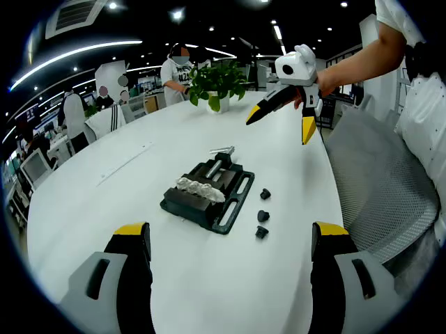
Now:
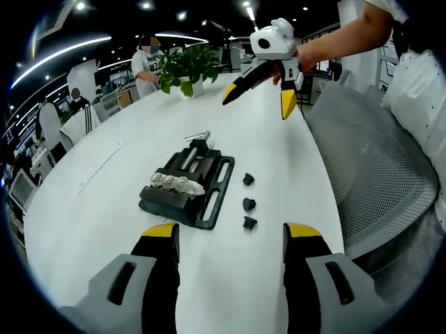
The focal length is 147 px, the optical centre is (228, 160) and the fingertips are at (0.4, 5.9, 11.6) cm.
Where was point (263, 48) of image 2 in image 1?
[287, 74]
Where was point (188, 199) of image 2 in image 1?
[209, 204]
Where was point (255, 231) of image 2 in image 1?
[266, 239]
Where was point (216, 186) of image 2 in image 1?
[235, 196]
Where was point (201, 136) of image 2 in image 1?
[225, 150]
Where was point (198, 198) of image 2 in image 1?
[218, 205]
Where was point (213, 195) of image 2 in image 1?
[231, 204]
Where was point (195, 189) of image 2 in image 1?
[217, 196]
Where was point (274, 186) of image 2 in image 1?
[288, 203]
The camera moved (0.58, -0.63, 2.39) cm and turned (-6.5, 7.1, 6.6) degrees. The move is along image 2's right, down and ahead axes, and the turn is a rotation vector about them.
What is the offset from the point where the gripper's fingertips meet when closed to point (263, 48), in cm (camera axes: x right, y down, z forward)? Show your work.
In image 1: (287, 74)
Lens distortion: too large to triangulate
Depth ≈ 18.9 cm
Right of the camera ≈ 5.9 cm
Down from the camera ≈ -18.9 cm
From the fingertips = (right, down, depth) − fingertips = (5.9, -18.9, 18.9) − (0.4, 5.9, 11.6) = (5.5, -24.8, 7.3) cm
Between the fingers? no
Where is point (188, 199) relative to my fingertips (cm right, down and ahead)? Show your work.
In image 1: (209, 204)
Lens distortion: small
With the camera's turn undone = (209, 204) rotated by (6.5, -7.1, -6.6) degrees = (195, 190)
Parallax in y = 190 − 199 = -9 px, too small to triangulate
Depth ≈ 17.3 cm
Right of the camera ≈ -5.0 cm
Down from the camera ≈ 4.8 cm
From the fingertips = (right, down, depth) − fingertips = (-5.0, 4.8, 17.3) − (0.4, 5.9, 11.6) = (-5.4, -1.1, 5.7) cm
Between the fingers? no
